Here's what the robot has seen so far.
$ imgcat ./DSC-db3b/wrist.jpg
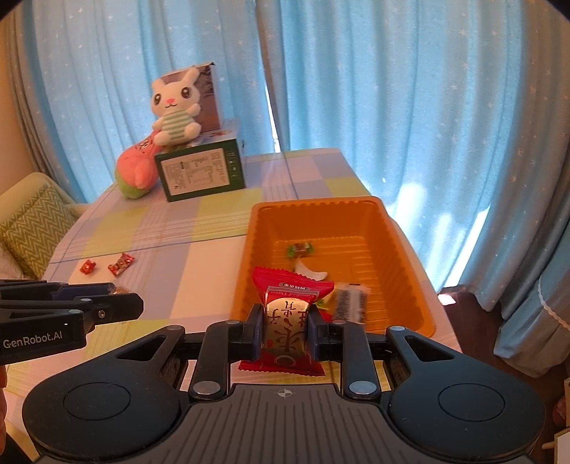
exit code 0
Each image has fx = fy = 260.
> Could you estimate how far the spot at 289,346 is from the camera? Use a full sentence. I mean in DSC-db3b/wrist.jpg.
The spot at 289,346 has a depth from the camera of 0.127 metres.
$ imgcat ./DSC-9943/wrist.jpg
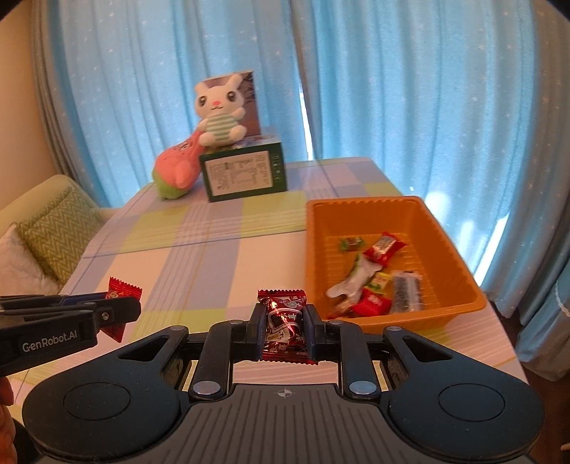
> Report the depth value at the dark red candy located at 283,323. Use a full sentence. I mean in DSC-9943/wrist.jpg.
The dark red candy located at 283,323 lies at roughly 0.131 metres from the camera.
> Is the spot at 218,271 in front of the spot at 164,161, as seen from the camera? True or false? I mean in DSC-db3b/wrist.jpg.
True.
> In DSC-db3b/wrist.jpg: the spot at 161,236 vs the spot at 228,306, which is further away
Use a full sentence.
Of the spot at 161,236 and the spot at 228,306, the camera is farther from the spot at 161,236.
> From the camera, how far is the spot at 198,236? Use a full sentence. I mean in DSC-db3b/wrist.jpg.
The distance between the lens and the spot at 198,236 is 0.508 metres.
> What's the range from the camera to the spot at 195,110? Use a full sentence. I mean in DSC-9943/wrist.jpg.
The depth of the spot at 195,110 is 0.586 metres.
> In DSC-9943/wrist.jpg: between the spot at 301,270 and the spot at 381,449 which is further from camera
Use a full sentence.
Between the spot at 381,449 and the spot at 301,270, the one that lies farther from the camera is the spot at 301,270.
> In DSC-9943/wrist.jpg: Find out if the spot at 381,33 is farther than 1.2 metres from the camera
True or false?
False.
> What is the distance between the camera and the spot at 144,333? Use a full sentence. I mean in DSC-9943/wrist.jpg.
Relative to the camera, the spot at 144,333 sits at a depth of 0.351 metres.
